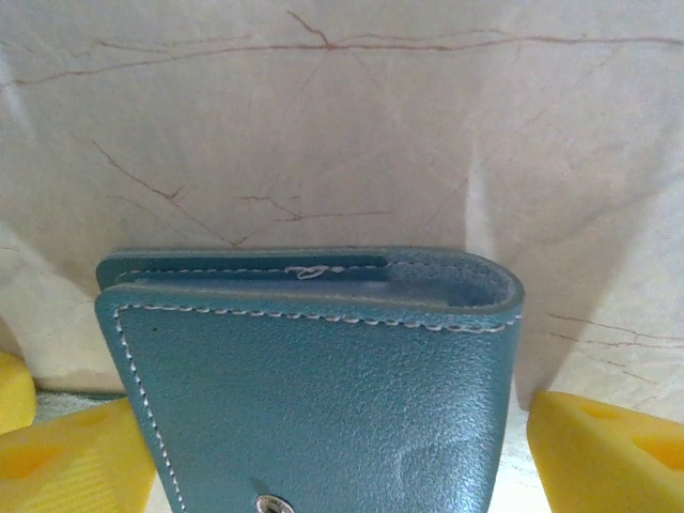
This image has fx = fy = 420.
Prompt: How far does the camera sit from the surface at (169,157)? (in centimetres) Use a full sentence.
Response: The estimated depth of the surface at (169,157) from the camera is 7.5 cm.

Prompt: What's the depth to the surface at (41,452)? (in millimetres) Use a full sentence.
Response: The distance between the lens and the surface at (41,452) is 69 mm.

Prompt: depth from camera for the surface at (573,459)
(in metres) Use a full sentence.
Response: In camera coordinates, the surface at (573,459) has a depth of 0.076 m.

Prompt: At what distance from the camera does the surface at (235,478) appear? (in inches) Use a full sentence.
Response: The camera sees the surface at (235,478) at a depth of 3.4 in.

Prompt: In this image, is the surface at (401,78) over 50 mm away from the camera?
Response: Yes

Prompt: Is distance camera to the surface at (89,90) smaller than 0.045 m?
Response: No

